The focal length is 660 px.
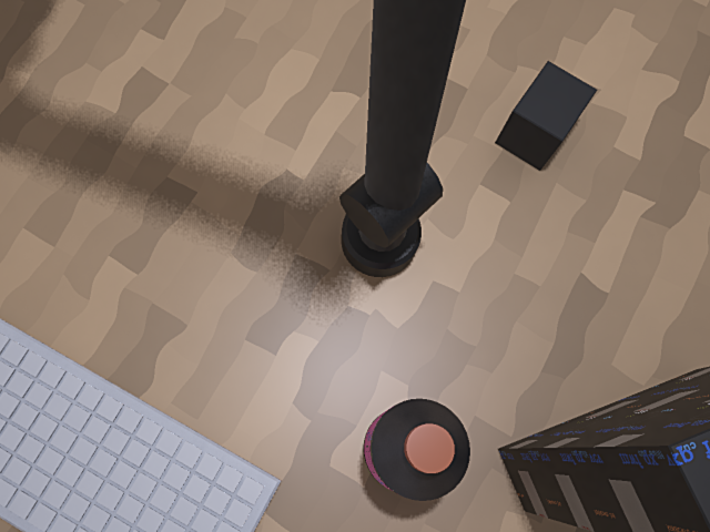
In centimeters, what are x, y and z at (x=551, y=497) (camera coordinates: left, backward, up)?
(-13.4, -45.9, -15.8)

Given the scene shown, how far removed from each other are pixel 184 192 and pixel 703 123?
1.624ft

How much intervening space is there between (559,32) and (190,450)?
20.70 inches

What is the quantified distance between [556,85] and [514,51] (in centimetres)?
9.9

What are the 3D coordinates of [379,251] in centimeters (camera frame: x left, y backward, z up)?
(-2.1, -55.7, 1.3)

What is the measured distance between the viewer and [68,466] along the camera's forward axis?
20.36 inches

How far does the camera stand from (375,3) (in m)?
0.288

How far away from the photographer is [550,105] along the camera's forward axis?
572 millimetres

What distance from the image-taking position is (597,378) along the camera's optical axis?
22.59 inches

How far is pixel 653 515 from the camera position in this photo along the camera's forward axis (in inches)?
12.55

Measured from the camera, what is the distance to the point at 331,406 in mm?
557

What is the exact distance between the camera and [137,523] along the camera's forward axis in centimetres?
51.1

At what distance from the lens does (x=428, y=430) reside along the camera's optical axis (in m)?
0.419

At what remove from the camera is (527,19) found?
0.669m

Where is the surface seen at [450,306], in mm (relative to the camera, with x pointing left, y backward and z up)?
(-84, -585, -36)
